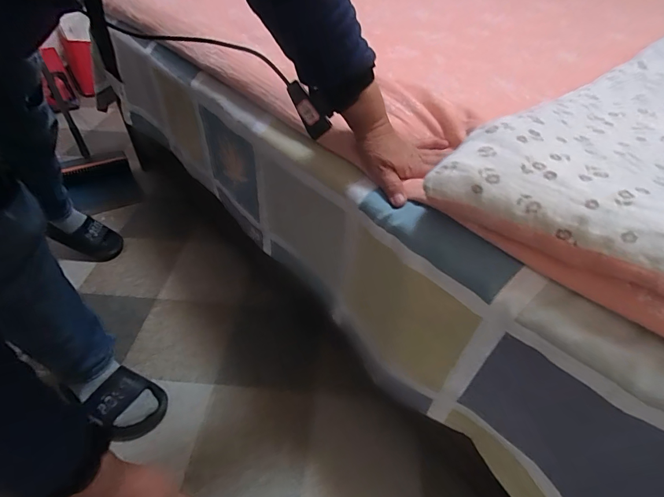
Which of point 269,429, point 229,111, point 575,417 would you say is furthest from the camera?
point 269,429

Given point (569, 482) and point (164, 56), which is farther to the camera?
point (164, 56)

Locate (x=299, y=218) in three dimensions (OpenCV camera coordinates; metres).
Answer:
(-0.050, -0.046, 0.578)

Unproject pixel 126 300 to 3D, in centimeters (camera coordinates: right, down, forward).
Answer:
(-51.0, 12.9, 93.1)

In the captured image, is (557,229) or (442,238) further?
(442,238)

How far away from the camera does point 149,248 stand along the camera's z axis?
3.523 ft

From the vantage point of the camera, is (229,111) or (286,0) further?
(229,111)

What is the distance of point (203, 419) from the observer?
0.751m

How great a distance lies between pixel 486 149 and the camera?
352 mm

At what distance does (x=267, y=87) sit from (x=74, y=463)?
19.69 inches

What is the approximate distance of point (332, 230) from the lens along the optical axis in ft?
1.743

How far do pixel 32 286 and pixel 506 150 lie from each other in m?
0.592

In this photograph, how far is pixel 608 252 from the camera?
0.282 m

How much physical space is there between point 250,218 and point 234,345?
325 mm

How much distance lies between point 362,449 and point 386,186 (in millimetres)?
518

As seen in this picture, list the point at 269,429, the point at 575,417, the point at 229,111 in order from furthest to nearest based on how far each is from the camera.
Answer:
the point at 269,429
the point at 229,111
the point at 575,417

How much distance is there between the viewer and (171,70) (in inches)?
28.08

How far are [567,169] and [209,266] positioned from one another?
88.5cm

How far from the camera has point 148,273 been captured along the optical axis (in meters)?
0.999

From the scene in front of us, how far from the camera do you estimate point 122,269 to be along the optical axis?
1005mm

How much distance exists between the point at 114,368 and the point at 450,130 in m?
0.756

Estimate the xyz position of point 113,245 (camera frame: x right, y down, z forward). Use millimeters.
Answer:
(-617, -7, 1056)

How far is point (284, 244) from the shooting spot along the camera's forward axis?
2.187 feet
